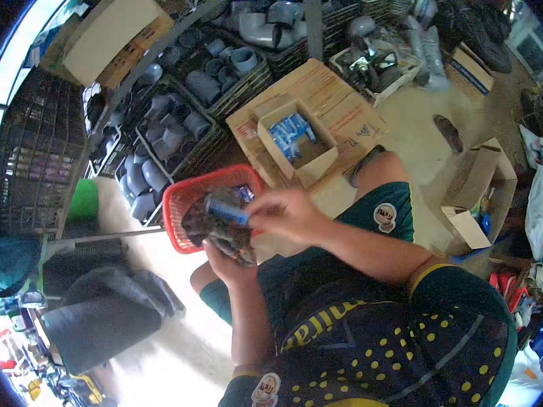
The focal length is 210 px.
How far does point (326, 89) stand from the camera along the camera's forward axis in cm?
72.7

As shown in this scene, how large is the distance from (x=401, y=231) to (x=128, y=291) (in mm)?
1543

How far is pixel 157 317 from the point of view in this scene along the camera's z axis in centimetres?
113.9

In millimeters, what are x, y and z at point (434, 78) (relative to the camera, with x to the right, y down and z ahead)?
(1023, -806, 834)

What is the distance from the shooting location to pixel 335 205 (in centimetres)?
96.3

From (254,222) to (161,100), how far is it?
928 millimetres

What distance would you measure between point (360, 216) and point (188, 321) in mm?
1342

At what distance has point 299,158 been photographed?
29.29 inches

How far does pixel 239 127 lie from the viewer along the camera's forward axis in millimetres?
775

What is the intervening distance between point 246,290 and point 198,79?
925 mm

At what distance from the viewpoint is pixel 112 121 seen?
0.93m

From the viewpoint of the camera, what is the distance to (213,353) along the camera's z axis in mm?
1243

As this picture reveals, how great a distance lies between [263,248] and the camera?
1.04 meters

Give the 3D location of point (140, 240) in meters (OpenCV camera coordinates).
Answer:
(-0.891, 0.241, 1.201)

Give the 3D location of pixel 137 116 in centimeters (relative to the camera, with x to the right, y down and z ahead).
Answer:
(-73.6, -47.9, 90.2)

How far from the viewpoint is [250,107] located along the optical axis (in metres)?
0.76
